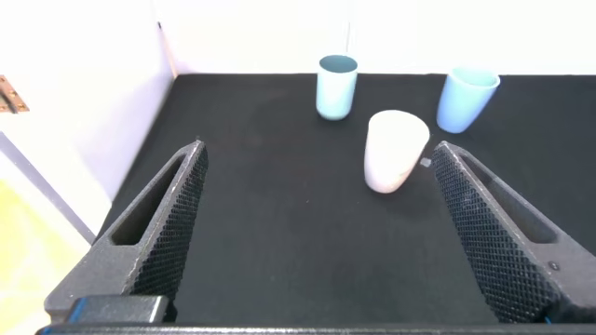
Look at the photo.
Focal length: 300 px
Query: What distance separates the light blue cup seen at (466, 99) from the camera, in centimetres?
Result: 47.7
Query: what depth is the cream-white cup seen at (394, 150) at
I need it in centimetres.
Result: 37.4
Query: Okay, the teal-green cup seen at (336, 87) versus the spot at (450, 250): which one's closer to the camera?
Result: spot at (450, 250)
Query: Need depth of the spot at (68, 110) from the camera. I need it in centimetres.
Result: 37.5
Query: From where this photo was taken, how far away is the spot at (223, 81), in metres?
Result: 0.680
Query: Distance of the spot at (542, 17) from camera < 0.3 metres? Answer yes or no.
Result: No
